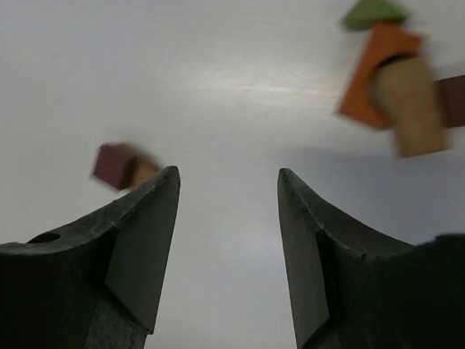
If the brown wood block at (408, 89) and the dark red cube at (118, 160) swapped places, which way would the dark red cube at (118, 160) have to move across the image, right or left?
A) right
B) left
A
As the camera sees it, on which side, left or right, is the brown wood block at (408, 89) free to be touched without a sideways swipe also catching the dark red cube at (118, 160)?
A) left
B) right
B
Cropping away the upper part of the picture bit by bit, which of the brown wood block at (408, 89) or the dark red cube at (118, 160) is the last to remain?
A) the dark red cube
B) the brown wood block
A
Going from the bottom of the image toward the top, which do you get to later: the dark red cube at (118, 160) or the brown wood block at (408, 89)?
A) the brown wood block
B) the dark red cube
A
